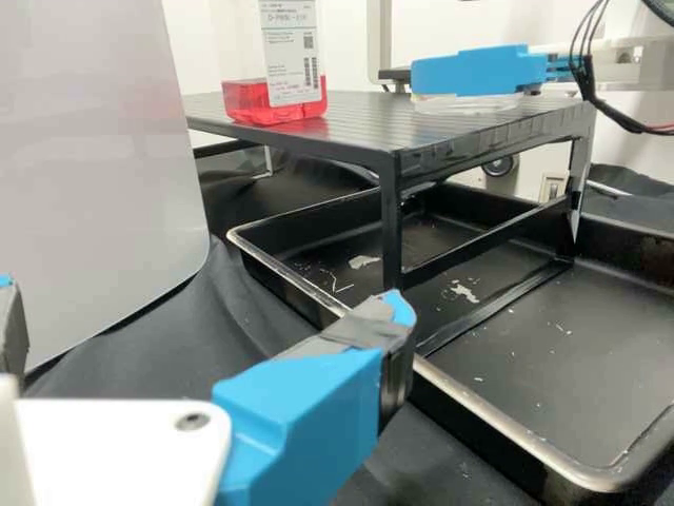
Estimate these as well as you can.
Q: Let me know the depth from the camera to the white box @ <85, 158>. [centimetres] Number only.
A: 35.3
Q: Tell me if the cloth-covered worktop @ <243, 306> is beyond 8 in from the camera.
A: yes
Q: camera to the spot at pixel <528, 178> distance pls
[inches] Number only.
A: 23.1
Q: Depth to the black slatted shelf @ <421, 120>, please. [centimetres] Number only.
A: 35.5
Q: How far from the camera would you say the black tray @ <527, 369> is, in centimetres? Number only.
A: 32.1
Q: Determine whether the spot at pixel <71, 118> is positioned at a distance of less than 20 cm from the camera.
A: no
